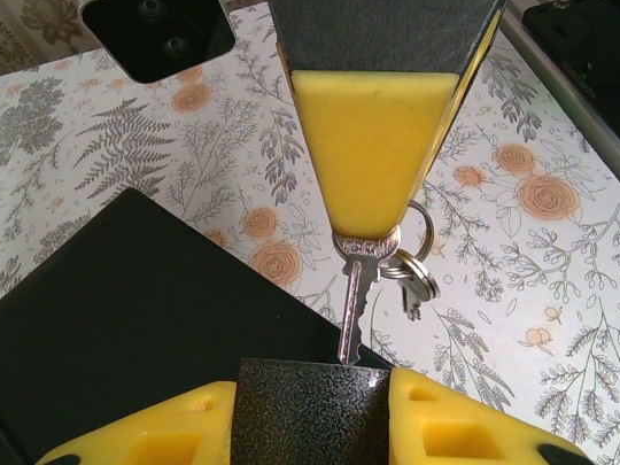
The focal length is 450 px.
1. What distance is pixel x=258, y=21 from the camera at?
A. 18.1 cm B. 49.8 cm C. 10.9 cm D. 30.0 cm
B. 49.8 cm
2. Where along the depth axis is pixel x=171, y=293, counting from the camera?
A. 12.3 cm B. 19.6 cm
A. 12.3 cm
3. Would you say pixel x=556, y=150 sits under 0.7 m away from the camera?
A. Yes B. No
A. Yes
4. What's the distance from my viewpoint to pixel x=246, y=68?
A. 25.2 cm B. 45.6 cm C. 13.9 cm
B. 45.6 cm
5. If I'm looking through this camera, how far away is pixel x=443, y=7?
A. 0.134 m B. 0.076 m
B. 0.076 m
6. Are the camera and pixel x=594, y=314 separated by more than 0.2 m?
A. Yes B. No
A. Yes
